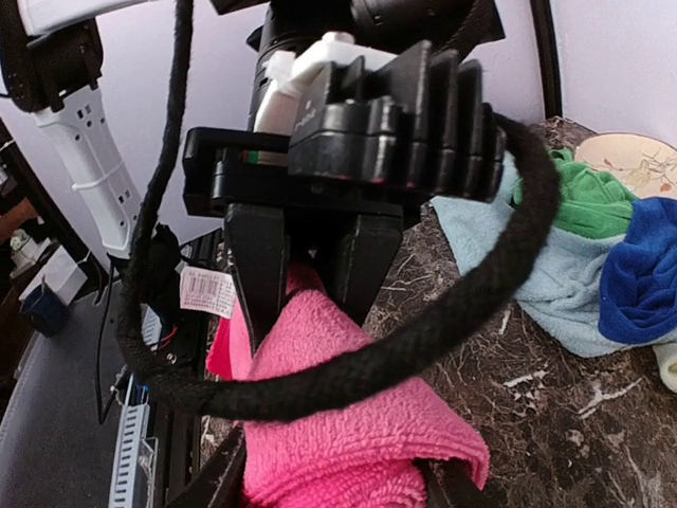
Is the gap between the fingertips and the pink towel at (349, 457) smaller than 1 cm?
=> No.
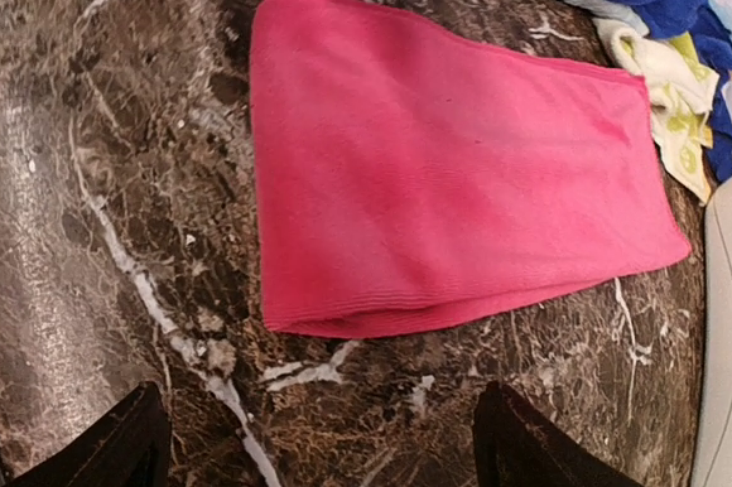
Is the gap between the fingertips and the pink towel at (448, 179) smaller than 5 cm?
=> No.
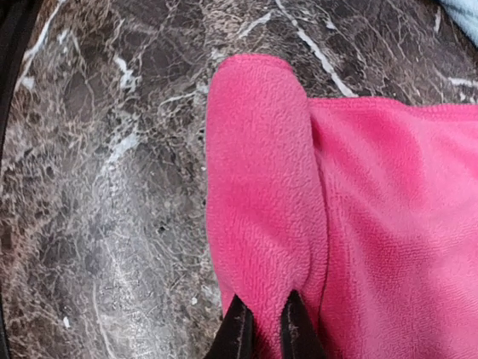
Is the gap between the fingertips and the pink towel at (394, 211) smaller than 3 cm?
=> No.
